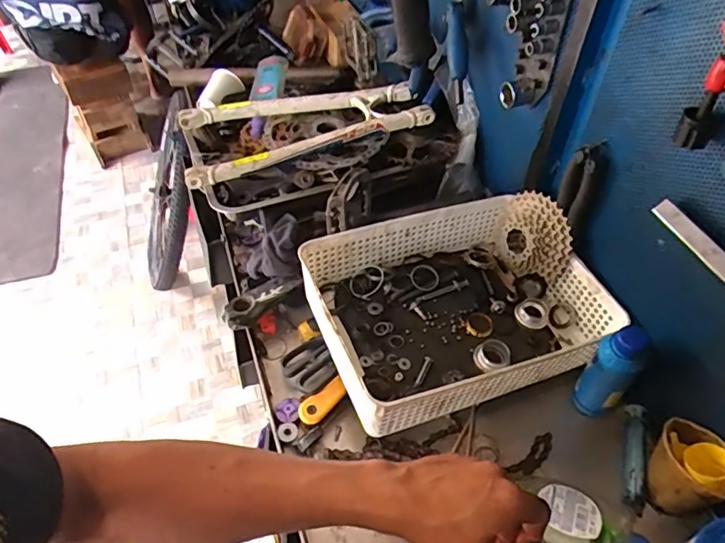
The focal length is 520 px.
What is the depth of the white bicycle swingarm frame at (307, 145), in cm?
82.5
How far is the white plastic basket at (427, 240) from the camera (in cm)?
64.4
